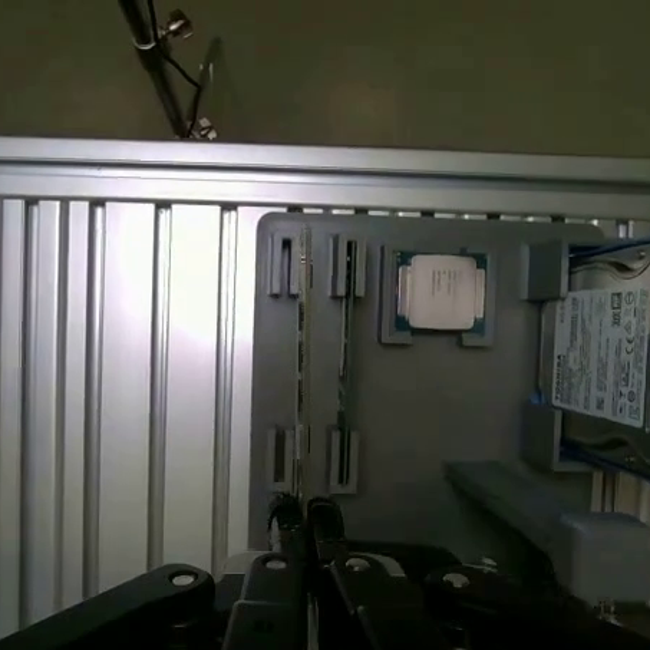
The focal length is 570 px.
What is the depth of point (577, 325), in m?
0.289
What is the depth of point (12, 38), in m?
1.192
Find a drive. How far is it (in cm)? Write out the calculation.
Pixel: (629, 366)
Edge pixels: (627, 244), (627, 468)
Size in pixels = 468 - 244 = 224 px
Real size ≈ 10.2 cm
Depth = focal length × real size / size in pixels = 570 × 10.2 / 224 = 26.0 cm
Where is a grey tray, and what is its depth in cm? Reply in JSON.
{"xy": [429, 424], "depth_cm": 33.4}
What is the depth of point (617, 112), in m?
1.205
